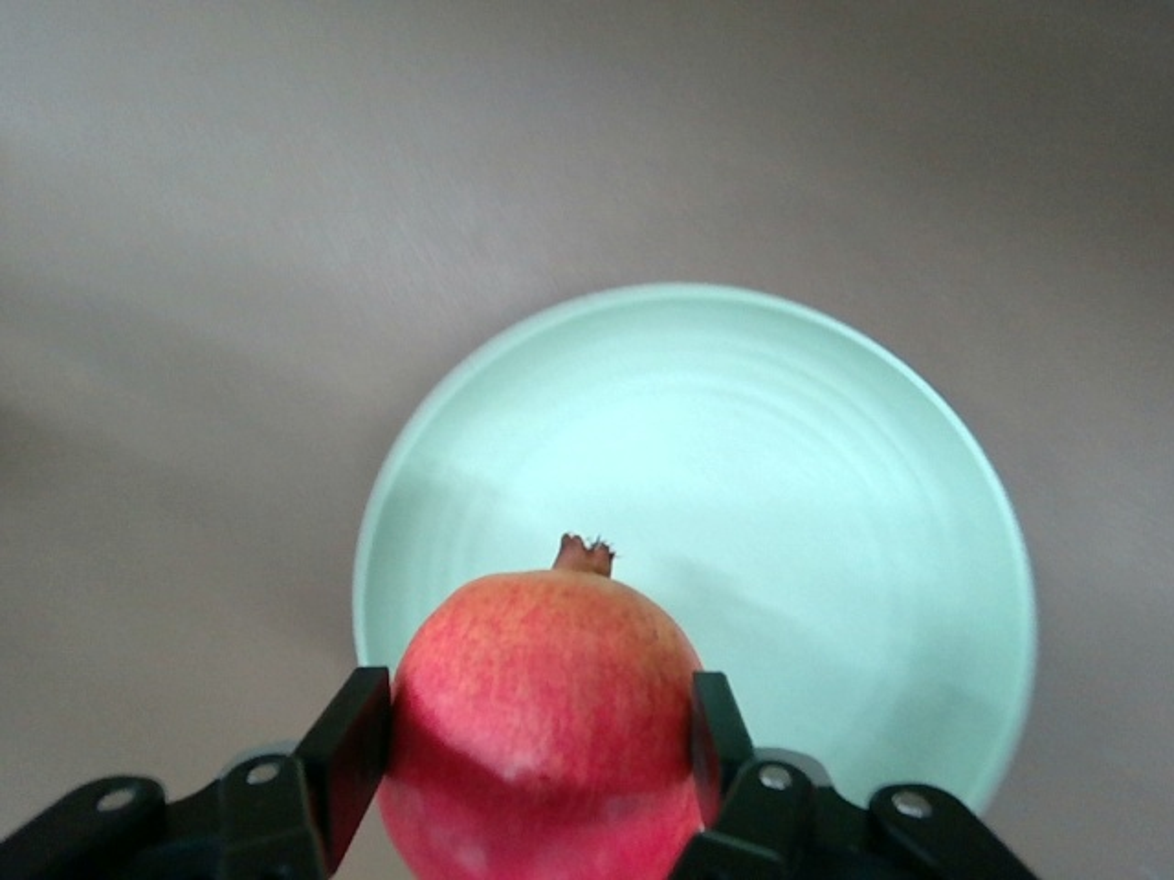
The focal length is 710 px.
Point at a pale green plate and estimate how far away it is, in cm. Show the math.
Position in the image: (784, 486)
Opposite edges: (403, 433), (1033, 610)
Apparent size = √((1033 − 403)² + (610 − 433)²) = 654 px
Physical size ≈ 22.0 cm
Depth = focal length × physical size / apparent size = 710 × 22.0 / 654 = 23.9 cm
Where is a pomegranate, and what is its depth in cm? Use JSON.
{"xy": [540, 761], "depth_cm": 13.2}
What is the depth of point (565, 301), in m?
0.27
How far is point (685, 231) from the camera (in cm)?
26.1
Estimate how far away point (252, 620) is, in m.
0.29
